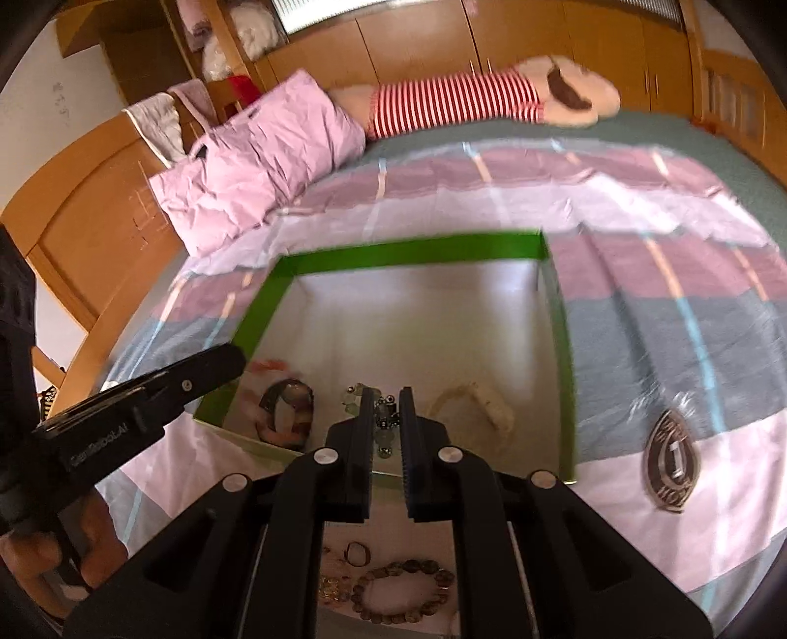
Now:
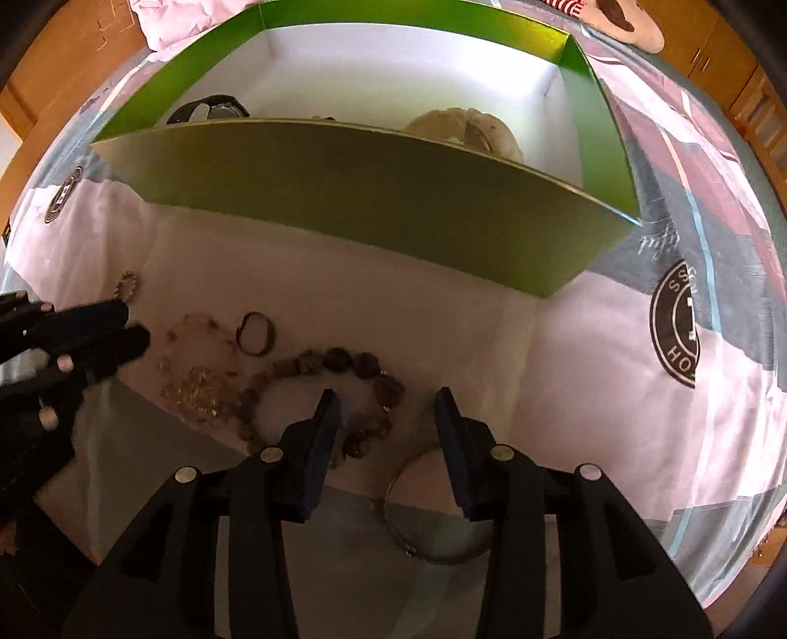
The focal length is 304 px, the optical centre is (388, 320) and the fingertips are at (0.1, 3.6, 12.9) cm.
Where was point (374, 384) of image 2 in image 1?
[435, 577]
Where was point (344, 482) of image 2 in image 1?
[423, 628]
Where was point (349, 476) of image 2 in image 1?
[426, 625]
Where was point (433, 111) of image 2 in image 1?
[447, 390]
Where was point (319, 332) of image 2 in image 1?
[398, 551]
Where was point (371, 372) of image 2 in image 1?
[433, 571]
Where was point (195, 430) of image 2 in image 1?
[322, 608]
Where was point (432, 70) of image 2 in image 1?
[436, 298]
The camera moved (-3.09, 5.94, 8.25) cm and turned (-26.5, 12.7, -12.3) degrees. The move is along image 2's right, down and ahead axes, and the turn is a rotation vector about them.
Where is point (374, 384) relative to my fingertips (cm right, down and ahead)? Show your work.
In image 1: (435, 577)
Lens distortion: large, but it mostly cancels out here
Without the rotation = (435, 577) rotated by (26.5, -12.7, 12.3) degrees = (333, 392)
Shift in x = 333 - 374 = -41 px
Pixels from centre = 333 - 388 = -55 px
Depth = (focal length * move right - pixels from centre * move ahead) / shift = (304 * (-3.09) - (-55) * 8.25) / (-41) = (-939.36 - (-453.75)) / (-41) = -485.61 / (-41) = 11.8 cm
Right of the camera = (x - centre x) * depth / focal length = (374 - 388) * 11.8 / 304 = -0.5 cm
Down from the camera = (y - centre y) * depth / focal length = (384 - 320) * 11.8 / 304 = 2.5 cm
From the fingertips = (right, down, depth) - fingertips = (-0.5, 2.5, 11.8) - (0.1, 3.6, 12.9) = (-0.6, -1.1, -1.1) cm
Between the fingers? maybe
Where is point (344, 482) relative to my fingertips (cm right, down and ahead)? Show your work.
In image 1: (423, 628)
Lens distortion: too large to triangulate
Depth by eye ≈ 11.4 cm
Right of the camera ≈ -1.8 cm
Down from the camera ≈ 6.8 cm
From the fingertips = (right, down, depth) - fingertips = (-1.8, 6.8, 11.4) - (0.1, 3.6, 12.9) = (-1.9, 3.2, -1.5) cm
Between the fingers? no
